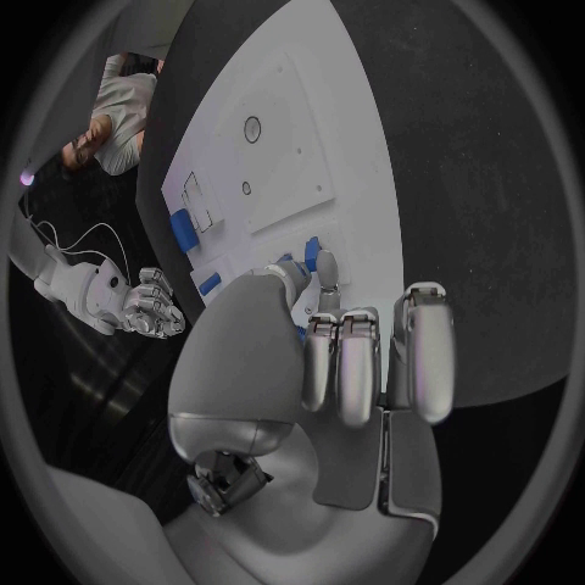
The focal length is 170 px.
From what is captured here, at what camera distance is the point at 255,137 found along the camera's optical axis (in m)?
0.126

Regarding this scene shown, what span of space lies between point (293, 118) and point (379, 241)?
0.110m

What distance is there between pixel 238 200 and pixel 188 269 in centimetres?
26.7

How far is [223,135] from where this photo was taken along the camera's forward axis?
0.140 meters

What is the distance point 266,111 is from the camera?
0.110m

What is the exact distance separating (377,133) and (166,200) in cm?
36.7

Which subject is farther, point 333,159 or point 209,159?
point 209,159

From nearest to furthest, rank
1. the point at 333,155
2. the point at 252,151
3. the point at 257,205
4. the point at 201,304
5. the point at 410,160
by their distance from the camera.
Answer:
the point at 410,160 < the point at 333,155 < the point at 252,151 < the point at 257,205 < the point at 201,304

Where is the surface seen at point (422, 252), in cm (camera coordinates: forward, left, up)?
(11.2, -10.7, 2.8)

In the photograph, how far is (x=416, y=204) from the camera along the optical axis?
3.92 inches

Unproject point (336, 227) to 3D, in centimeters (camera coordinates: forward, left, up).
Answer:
(13.6, -3.6, 4.7)

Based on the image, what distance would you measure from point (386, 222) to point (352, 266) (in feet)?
0.150

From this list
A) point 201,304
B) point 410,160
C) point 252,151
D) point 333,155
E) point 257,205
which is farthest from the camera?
point 201,304

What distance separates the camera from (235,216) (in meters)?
0.191

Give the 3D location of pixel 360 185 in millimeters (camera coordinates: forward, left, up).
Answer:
(113, -51, 69)

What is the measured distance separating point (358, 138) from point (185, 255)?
0.376m

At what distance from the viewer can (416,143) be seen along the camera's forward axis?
0.080 meters

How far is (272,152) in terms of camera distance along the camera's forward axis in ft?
0.417

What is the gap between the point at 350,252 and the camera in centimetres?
14.4

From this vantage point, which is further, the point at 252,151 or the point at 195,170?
the point at 195,170

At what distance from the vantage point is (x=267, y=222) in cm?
16.5

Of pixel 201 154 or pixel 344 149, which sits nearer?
pixel 344 149

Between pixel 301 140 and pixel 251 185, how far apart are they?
2.59 inches
